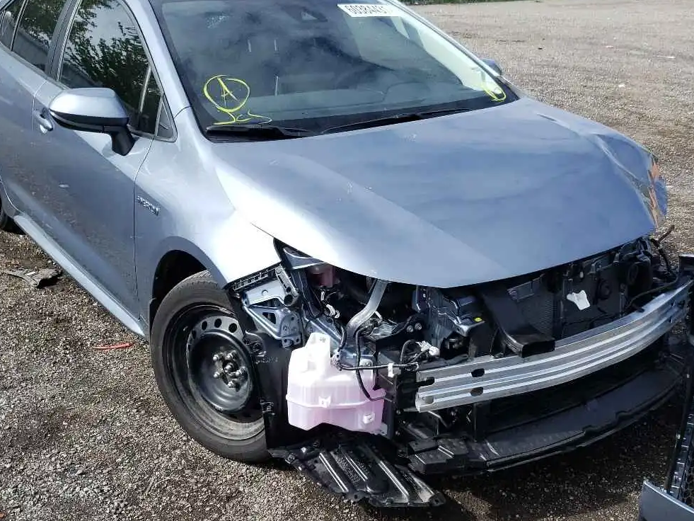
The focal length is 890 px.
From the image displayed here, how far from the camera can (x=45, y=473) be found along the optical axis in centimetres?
345

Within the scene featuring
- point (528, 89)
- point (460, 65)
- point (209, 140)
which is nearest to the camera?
point (209, 140)

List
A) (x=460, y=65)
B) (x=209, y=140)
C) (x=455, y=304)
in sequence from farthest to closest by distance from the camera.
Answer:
1. (x=460, y=65)
2. (x=209, y=140)
3. (x=455, y=304)

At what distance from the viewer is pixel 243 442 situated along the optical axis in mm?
3355

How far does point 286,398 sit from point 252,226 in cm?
60

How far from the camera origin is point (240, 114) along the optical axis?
3.62 meters

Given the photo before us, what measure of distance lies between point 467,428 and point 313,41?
2.00 m

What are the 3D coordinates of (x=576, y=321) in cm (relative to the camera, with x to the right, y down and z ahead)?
(82, 22, 314)

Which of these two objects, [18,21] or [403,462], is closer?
[403,462]

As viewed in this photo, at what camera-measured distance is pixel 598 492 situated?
325 centimetres

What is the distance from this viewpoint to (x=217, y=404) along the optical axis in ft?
11.4

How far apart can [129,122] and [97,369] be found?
3.93 feet

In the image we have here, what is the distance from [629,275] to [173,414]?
1882 millimetres

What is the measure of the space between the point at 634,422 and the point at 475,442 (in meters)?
0.63

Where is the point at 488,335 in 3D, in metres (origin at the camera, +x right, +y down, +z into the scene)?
(0.46, 0.25, 2.88)

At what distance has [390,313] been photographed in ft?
9.74

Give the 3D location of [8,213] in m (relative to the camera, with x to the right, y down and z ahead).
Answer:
(-2.04, -0.28, 5.55)

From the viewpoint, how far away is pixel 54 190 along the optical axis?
4.51 metres

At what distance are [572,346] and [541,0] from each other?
76.1ft

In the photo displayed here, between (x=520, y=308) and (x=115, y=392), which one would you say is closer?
(x=520, y=308)

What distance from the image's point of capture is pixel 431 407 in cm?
282

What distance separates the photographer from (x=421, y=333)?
9.60 feet

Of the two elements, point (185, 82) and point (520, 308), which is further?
point (185, 82)
